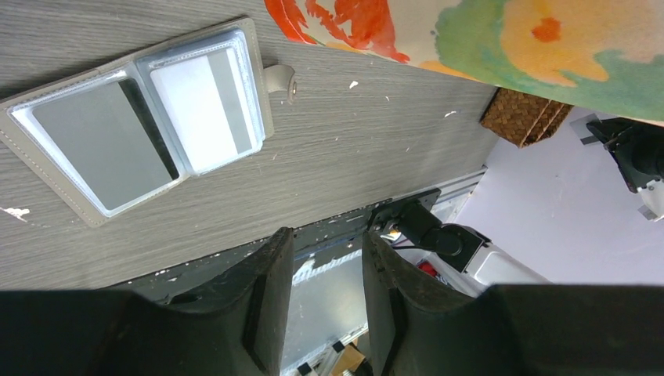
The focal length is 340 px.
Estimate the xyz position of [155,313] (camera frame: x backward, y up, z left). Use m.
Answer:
(-0.039, -0.014, 0.021)

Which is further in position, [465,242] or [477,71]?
[465,242]

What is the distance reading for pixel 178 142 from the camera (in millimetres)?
238

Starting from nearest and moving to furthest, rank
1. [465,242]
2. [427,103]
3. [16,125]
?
[16,125]
[427,103]
[465,242]

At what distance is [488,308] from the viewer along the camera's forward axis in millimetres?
36

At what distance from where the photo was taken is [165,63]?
201 mm

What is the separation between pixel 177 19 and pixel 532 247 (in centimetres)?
81.7

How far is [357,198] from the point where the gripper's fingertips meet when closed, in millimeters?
341

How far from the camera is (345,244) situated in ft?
1.79

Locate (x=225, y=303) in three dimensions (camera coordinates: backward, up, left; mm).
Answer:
(-63, -21, 20)

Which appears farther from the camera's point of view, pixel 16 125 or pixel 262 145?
pixel 262 145

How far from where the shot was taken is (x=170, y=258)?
1.061 feet

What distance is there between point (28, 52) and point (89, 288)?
7.83 inches

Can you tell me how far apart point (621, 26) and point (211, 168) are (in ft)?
0.83

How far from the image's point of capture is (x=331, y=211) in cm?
46.4

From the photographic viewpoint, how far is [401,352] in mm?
64

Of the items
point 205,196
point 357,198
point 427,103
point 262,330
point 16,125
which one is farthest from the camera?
point 357,198

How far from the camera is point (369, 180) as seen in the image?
1.567 feet

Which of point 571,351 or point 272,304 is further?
point 272,304

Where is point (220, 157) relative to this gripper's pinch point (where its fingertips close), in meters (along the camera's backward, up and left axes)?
(-0.116, 0.044, 0.085)

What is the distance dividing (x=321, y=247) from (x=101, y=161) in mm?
337

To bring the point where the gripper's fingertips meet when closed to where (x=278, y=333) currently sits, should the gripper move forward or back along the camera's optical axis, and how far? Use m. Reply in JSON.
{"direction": "back", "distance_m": 0.045}

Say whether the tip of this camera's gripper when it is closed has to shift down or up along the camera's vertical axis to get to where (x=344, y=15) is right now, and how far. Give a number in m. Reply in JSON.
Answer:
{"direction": "up", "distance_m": 0.079}

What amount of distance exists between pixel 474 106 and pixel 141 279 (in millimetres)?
520

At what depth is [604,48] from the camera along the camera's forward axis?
70mm

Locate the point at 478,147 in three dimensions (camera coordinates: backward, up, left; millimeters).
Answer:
(-682, 86, -297)

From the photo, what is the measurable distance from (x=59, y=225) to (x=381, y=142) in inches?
13.26
